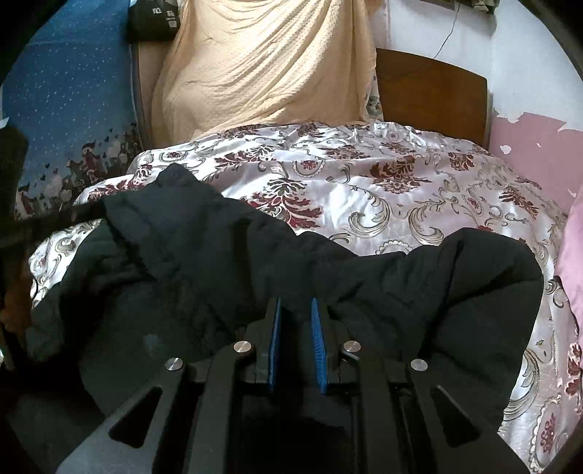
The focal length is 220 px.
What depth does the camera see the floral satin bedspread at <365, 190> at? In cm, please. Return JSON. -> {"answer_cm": 38.9}
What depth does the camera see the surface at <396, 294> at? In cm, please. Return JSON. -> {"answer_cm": 12.4}
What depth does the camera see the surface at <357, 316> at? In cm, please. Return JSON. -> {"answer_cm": 11.5}
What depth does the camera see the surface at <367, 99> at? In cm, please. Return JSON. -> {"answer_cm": 99.3}
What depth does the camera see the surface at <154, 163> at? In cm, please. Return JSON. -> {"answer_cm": 44.7}
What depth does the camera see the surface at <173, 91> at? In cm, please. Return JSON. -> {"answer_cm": 83.3}
